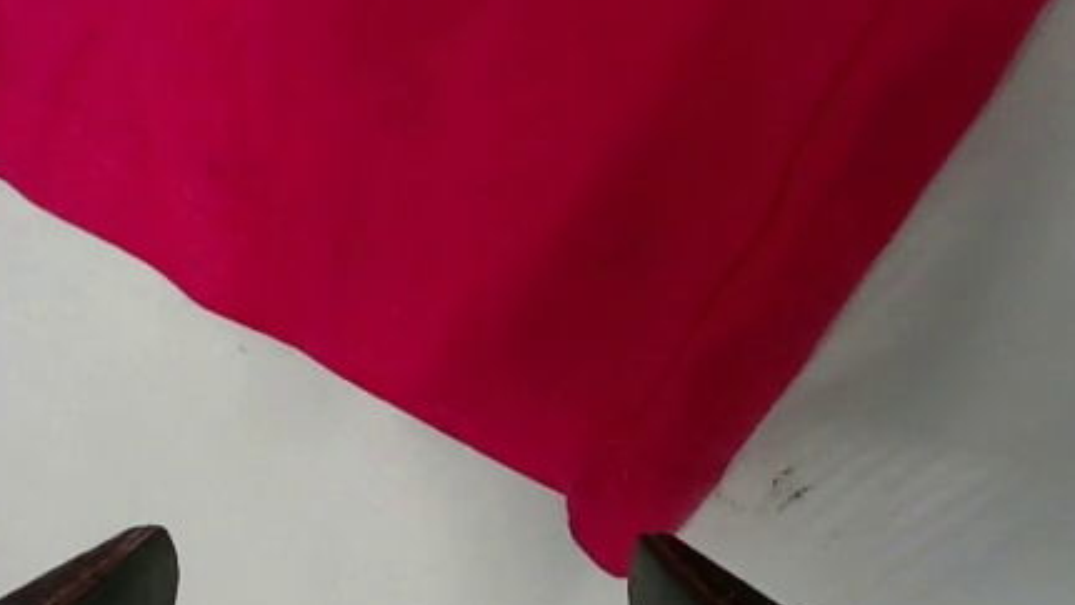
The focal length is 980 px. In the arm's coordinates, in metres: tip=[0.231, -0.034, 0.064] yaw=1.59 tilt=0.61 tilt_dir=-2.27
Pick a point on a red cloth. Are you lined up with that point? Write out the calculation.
Red cloth: at (543, 121)
Going straight down, the gripper lands at: (538, 410)
Gap right in the image ~ 0.000 m
Gap up in the image ~ 0.055 m
Image right, in the arm's axes = (cos(yaw), sin(yaw)) = (cos(1.59), sin(1.59)) = (-0.019, 1.000)
Image up, in the arm's axes = (-sin(yaw), cos(yaw)) = (-1.000, -0.019)
Move = gap right * image right + gap up * image up = 0.000 * (-0.019, 1.000) + 0.055 * (-1.000, -0.019) = (-0.055, -0.001) m
New position = tip + move = (0.231, -0.034) + (-0.055, -0.001) = (0.176, -0.035) m
Distance to move = sqrt((-0.055)**2 + (-0.001)**2) = 0.055 m
Lined up (within 0.02 m)? 0.055 >= 0.02, so no
